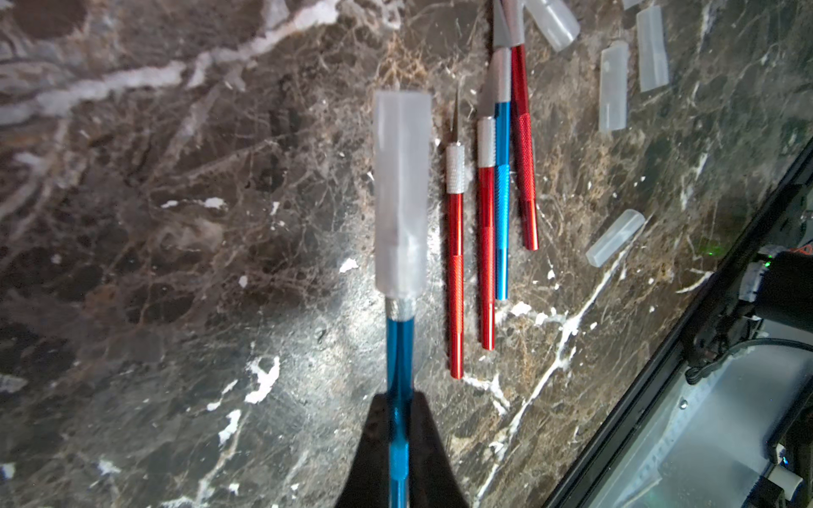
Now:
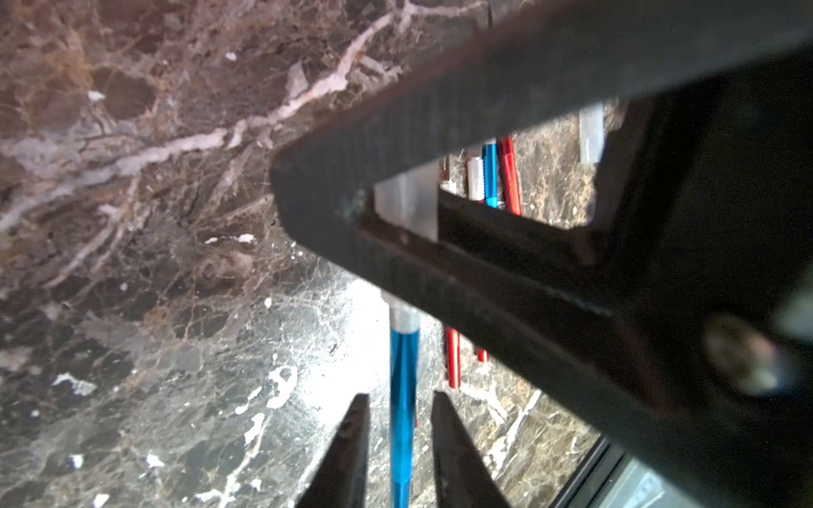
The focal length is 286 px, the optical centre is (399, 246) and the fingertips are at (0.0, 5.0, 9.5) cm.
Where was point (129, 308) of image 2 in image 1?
[66, 286]
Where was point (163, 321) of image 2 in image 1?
[111, 303]
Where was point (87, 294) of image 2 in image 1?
[7, 267]
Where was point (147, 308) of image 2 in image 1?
[89, 287]
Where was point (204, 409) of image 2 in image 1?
[168, 406]
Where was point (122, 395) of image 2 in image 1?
[62, 391]
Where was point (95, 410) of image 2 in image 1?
[27, 410]
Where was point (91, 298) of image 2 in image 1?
[12, 272]
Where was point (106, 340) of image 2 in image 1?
[36, 325]
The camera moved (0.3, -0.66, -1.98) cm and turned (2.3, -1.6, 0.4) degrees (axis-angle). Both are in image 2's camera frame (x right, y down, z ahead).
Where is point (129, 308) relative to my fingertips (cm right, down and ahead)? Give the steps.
Same point in image 1: (66, 286)
Lens distortion: small
With the camera's turn undone = (66, 286) rotated by (-2.3, 1.6, -0.4) degrees = (82, 299)
Parallax in x = 82 - 129 = -47 px
Pixels from centre = 82 - 399 = -317 px
Depth = (focal length * move right - pixels from centre * move ahead) / parallax = (286 * 0.3 - (-317) * (-1.98)) / (-47) = (85.8 - 627.66) / (-47) = -541.86 / (-47) = 11.5 cm
Right of the camera ~ -10.9 cm
Down from the camera ~ 2.3 cm
From the fingertips = (right, down, depth) - fingertips = (-10.9, 2.3, 11.5) - (0.0, 5.0, 9.5) = (-10.9, -2.7, 2.0) cm
Between the fingers? no
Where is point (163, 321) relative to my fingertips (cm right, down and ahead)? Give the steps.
Same point in image 1: (111, 303)
Lens distortion: small
With the camera's turn undone = (111, 303) rotated by (-2.3, 1.6, -0.4) degrees = (125, 315)
Parallax in x = 125 - 163 = -38 px
Pixels from centre = 125 - 399 = -274 px
Depth = (focal length * move right - pixels from centre * move ahead) / parallax = (286 * 0.3 - (-274) * (-1.98)) / (-38) = (85.8 - 542.52) / (-38) = -456.72 / (-38) = 12.0 cm
Right of the camera = (x - centre x) * depth / focal length = (163 - 399) * 12.0 / 286 = -9.9 cm
Down from the camera = (y - centre y) * depth / focal length = (321 - 246) * 12.0 / 286 = 3.1 cm
From the fingertips = (right, down, depth) - fingertips = (-9.9, 3.1, 12.0) - (0.0, 5.0, 9.5) = (-9.9, -1.9, 2.5) cm
Between the fingers? no
